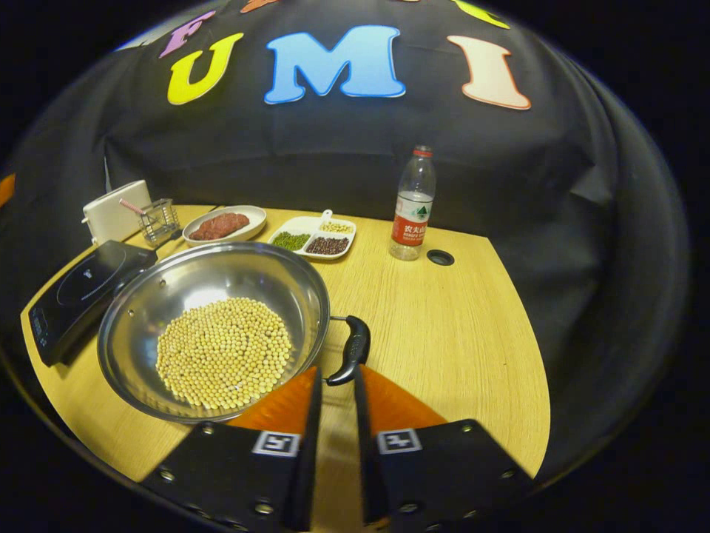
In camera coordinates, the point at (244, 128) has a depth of 496 mm.
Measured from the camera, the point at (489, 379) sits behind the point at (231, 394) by 46 mm.
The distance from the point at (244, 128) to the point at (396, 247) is 546 mm.
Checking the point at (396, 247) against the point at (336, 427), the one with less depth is the point at (336, 427).
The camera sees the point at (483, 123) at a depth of 379 mm.
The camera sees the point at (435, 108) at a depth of 394 mm.
